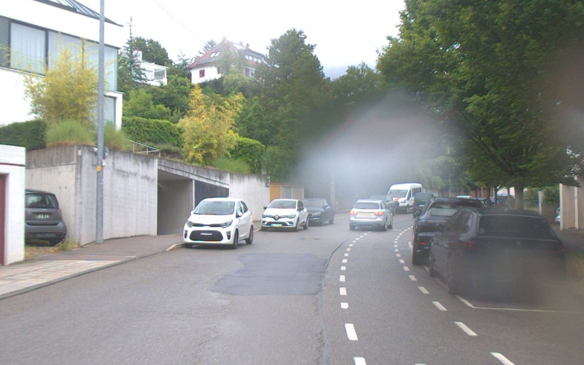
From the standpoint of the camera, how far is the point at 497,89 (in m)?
16.8

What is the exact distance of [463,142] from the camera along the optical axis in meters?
26.3

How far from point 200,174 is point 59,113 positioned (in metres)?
9.40

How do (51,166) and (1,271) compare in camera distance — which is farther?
(51,166)

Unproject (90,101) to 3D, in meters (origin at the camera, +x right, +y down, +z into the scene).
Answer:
(-6.84, -2.59, 24.88)

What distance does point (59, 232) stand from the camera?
20866 millimetres

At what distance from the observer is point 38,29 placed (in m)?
40.0

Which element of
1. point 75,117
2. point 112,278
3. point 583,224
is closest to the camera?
point 112,278

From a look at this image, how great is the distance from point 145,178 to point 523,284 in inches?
689

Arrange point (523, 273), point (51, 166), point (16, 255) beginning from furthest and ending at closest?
point (51, 166) > point (16, 255) > point (523, 273)

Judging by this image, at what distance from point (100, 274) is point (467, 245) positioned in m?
7.24

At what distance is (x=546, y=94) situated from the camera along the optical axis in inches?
601

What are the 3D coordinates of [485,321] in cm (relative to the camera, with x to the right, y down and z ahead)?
(262, 179, 1001)

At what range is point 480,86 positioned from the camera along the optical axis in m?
19.4

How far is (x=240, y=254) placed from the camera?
20720 millimetres

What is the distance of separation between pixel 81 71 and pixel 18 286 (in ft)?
50.4

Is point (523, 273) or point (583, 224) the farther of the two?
point (583, 224)

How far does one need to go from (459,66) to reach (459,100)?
3.56 ft

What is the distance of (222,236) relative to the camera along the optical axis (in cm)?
2197

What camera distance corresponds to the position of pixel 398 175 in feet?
236

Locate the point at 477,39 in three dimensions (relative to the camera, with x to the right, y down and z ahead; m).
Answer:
(3.78, -2.78, 15.13)

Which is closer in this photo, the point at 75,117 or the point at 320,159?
the point at 75,117

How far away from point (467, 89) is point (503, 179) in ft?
14.6
